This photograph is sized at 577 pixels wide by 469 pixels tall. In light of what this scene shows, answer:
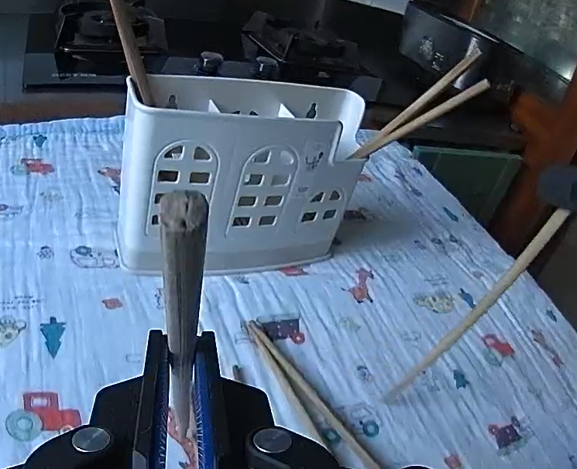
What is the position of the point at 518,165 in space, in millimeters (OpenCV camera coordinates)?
(595, -168, 1110)

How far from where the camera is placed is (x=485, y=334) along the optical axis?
42.4 cm

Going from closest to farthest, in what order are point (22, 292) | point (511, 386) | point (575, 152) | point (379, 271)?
point (22, 292) < point (511, 386) < point (379, 271) < point (575, 152)

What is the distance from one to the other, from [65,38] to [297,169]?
607 millimetres

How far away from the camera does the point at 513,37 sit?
3.931ft

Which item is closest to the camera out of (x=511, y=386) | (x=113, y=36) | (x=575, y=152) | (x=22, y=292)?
(x=22, y=292)

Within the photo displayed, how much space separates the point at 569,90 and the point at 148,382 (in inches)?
48.88

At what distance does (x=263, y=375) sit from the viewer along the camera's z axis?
32.1 centimetres

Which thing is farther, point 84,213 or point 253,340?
point 84,213

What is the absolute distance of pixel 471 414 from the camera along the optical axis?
345 mm

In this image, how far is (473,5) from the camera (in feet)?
3.996

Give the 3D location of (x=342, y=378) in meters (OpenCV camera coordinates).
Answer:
(0.043, 0.105, 0.339)

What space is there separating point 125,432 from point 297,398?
0.803 ft

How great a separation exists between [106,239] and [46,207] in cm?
6.9

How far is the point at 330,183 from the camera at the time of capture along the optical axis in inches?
15.11

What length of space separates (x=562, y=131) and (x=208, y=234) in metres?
1.043

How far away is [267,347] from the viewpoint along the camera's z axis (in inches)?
13.26

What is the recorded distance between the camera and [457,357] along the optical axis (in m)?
0.390

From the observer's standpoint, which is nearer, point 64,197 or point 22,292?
point 22,292

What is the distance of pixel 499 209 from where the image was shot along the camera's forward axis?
120.7cm

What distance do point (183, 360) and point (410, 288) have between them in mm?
363

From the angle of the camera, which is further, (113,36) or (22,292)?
(113,36)

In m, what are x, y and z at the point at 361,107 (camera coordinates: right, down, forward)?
(0.065, -0.107, 0.398)
